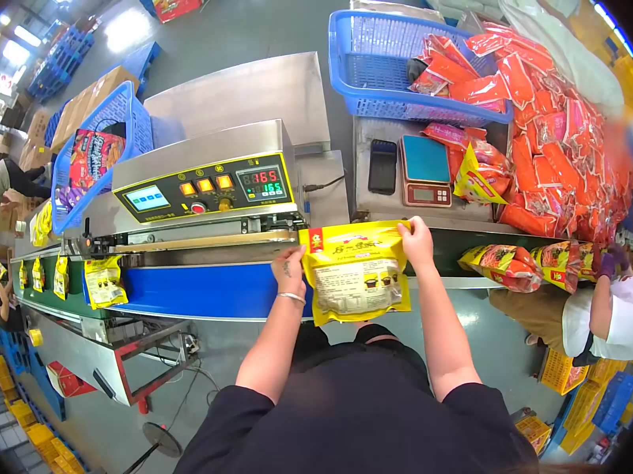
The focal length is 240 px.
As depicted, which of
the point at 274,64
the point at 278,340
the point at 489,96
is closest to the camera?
the point at 278,340

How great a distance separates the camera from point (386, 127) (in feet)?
2.372

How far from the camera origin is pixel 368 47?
69.3 cm

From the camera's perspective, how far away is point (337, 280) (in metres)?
0.486

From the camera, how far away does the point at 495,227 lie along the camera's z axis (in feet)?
2.101

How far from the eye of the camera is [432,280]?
1.365ft

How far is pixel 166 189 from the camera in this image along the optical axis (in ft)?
1.290

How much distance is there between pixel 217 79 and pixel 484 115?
2.948ft

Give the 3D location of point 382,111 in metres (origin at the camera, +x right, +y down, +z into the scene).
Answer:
(0.200, -0.374, 0.639)

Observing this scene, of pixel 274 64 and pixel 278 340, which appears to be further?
pixel 274 64

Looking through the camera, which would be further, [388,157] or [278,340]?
[388,157]

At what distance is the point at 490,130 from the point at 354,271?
700 millimetres

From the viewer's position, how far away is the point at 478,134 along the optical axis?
0.622 m

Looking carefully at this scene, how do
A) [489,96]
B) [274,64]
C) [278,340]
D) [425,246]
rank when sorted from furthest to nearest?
[274,64], [489,96], [425,246], [278,340]

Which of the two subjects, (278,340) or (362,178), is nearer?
(278,340)

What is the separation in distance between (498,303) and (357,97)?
1.223 meters

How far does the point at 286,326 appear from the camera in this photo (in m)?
0.423

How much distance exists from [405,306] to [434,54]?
78.4cm

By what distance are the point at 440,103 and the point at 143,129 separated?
970 millimetres

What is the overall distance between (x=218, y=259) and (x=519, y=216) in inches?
39.11

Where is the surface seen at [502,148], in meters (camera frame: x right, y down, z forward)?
(0.683, -0.323, 0.654)

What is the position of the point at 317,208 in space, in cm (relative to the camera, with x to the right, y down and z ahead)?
(0.3, -8.6, 74.5)

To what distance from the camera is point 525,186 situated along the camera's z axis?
1.786 ft
